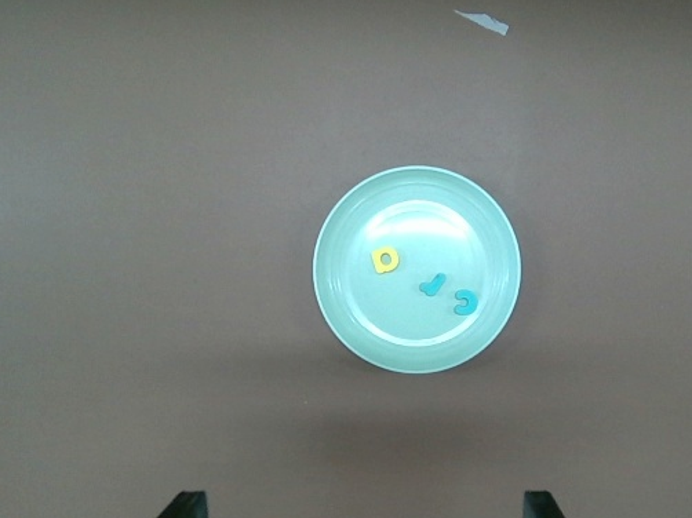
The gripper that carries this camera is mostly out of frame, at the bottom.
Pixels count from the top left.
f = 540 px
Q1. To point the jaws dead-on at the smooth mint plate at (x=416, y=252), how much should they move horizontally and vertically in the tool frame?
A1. Right: 2.5 cm; up: 7.7 cm.

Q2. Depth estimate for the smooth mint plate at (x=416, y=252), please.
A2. 52.6 cm.

